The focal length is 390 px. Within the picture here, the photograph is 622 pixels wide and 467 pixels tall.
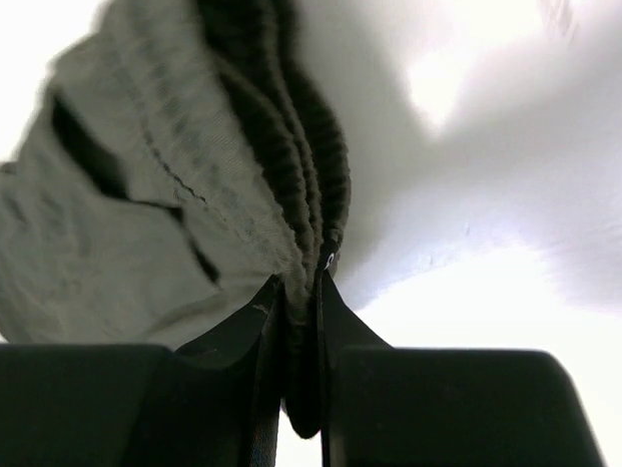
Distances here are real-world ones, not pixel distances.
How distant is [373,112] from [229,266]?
4.05 inches

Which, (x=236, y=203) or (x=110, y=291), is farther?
(x=110, y=291)

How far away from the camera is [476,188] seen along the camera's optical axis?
16.3cm

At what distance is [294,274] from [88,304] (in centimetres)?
22.7

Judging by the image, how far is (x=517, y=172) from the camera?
15.3cm

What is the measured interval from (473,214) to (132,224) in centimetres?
18.3

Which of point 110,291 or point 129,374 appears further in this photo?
point 110,291

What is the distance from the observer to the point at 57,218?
266 mm

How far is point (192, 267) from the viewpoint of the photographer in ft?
0.714

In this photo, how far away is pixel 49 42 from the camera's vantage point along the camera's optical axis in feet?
0.763

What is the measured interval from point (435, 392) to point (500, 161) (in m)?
0.145

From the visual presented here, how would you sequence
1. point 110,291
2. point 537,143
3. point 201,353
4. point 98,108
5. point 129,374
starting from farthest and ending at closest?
point 110,291 → point 98,108 → point 537,143 → point 201,353 → point 129,374

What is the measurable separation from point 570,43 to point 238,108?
0.394 ft

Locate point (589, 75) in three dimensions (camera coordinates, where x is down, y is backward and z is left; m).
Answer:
(-0.054, -0.131, -0.096)

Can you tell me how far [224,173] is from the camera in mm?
157

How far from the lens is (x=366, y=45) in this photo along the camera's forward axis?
159 mm

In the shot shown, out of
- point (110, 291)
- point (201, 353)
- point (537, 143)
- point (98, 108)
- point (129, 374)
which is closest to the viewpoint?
point (129, 374)

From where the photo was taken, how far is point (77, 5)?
0.213 meters

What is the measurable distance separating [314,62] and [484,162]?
0.276 ft

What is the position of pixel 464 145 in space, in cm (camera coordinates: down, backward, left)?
(-3.6, -15.8, -6.2)

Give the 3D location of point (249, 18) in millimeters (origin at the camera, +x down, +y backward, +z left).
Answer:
(-87, -156, 25)

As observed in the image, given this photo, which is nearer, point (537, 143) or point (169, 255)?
point (537, 143)

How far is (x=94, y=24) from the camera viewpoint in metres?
0.213
